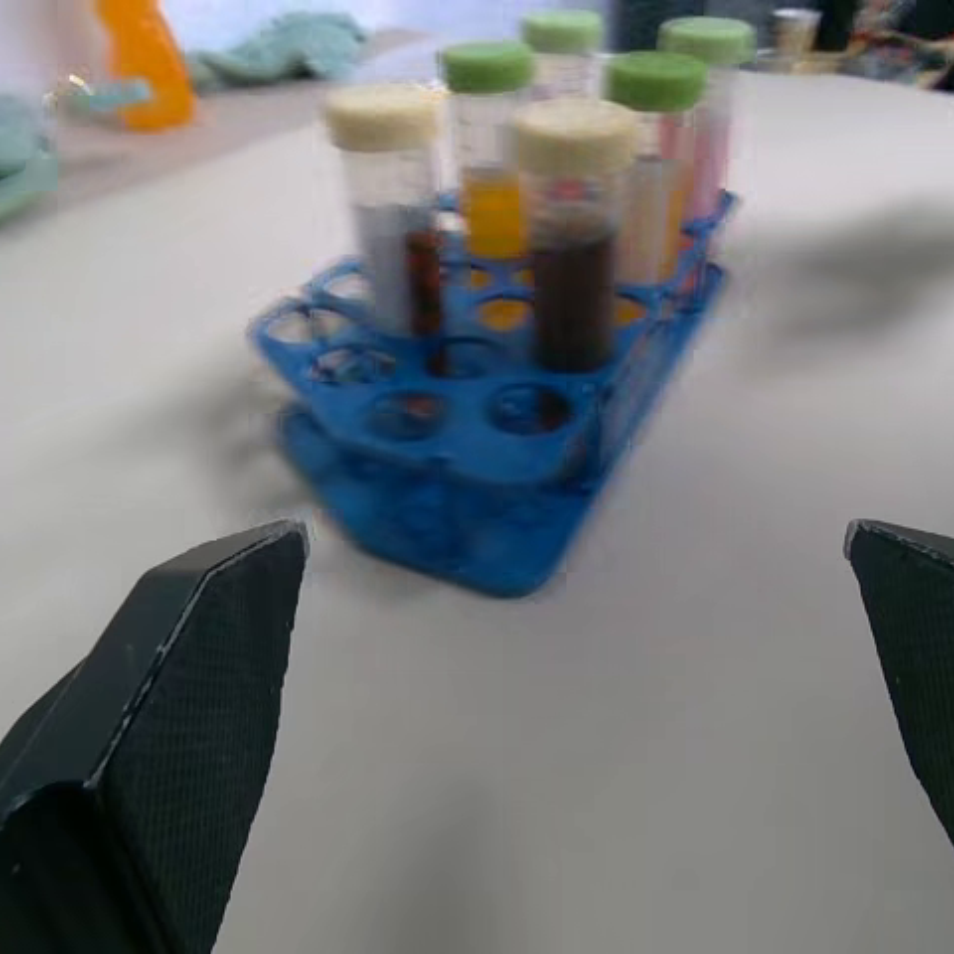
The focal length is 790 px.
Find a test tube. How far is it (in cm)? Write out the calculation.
Pixel: (380, 124)
Edges: (379, 86), (386, 332)
Apparent size = sqrt((386 - 379)^2 + (332 - 86)^2) = 246 px
True size: about 7.5 cm
Depth = focal length * true size / apparent size = 790 * 7.5 / 246 = 24.1 cm
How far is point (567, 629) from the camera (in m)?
0.220
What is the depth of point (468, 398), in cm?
23.3
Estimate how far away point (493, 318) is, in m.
0.285
